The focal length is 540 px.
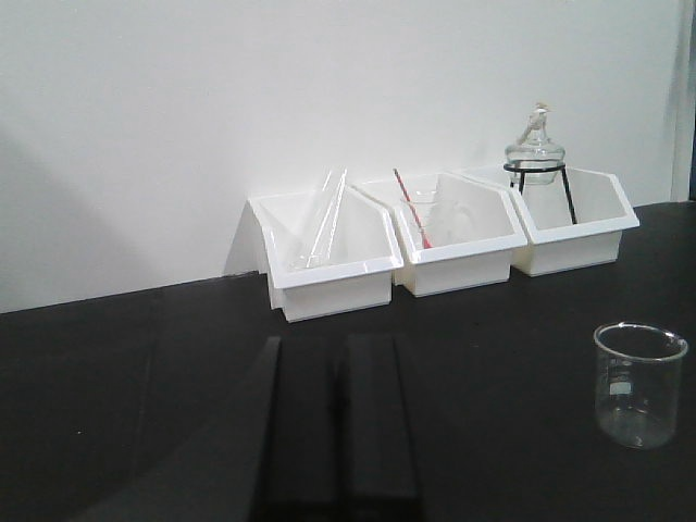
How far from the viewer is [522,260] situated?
701 mm

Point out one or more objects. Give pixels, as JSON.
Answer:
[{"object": "beaker", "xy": [641, 384]}]

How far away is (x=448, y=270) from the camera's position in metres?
0.657

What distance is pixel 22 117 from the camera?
27.05 inches

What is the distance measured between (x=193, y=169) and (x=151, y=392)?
345 mm

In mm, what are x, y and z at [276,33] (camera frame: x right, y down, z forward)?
(-81, -280, 742)

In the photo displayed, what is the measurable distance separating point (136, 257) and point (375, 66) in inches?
17.38

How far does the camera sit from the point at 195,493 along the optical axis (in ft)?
0.220

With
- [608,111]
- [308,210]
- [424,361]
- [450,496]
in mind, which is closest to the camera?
[450,496]

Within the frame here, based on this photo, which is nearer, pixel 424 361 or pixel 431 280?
pixel 424 361

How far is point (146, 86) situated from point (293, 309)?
36.1 centimetres

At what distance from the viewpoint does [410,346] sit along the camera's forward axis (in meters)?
0.550

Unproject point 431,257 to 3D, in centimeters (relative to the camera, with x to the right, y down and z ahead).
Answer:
(11.2, 2.4, 62.8)

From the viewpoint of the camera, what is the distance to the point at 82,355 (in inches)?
23.47

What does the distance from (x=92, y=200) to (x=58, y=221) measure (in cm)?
5.3

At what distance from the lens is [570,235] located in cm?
66.7

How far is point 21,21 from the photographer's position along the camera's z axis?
0.662 m

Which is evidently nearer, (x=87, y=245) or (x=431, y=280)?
(x=431, y=280)
